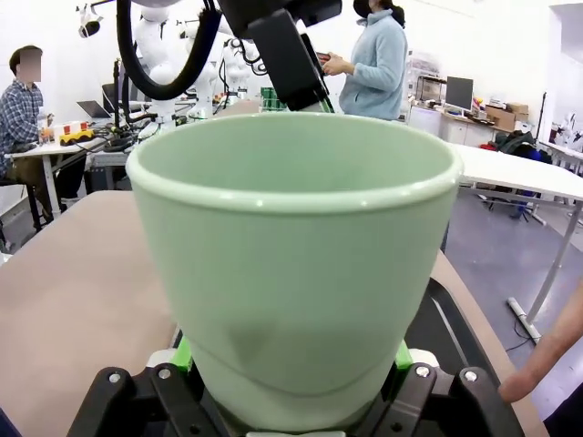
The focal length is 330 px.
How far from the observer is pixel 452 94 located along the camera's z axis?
323.8cm

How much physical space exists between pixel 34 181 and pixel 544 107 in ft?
16.708

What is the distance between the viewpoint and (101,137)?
1.480 metres

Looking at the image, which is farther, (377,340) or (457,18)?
(457,18)

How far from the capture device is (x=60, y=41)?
8.033 ft

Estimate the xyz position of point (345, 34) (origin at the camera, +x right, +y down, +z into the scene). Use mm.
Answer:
(607, -2206, 3291)

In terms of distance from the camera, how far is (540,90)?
307.7 centimetres

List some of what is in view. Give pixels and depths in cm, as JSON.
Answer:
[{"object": "tumbler", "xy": [291, 265], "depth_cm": 5.3}]

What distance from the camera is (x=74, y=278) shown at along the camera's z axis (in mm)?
319

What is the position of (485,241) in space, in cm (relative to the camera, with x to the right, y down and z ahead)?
(161.7, 13.2, 243.3)

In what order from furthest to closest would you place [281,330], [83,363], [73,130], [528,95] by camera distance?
[528,95] > [73,130] > [83,363] > [281,330]

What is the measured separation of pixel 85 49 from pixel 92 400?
13.462 feet

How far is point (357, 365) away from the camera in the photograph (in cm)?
7.3

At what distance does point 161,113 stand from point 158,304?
50.70 inches

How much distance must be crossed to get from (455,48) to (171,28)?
3798mm

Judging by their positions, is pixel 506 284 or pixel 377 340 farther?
pixel 506 284

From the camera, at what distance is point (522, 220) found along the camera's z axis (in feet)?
9.554

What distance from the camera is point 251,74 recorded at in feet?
11.530
